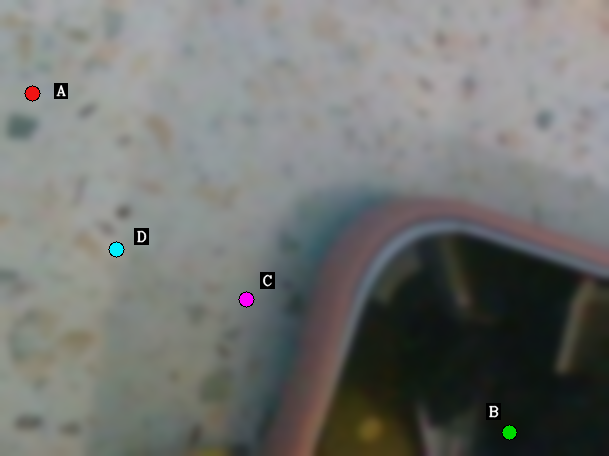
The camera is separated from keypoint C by 3.6 inches.
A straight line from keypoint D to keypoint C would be 0.7 inches long.
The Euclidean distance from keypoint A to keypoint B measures 3.0 inches.
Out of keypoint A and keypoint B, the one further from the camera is keypoint B.
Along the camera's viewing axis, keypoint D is 3.3 inches out.
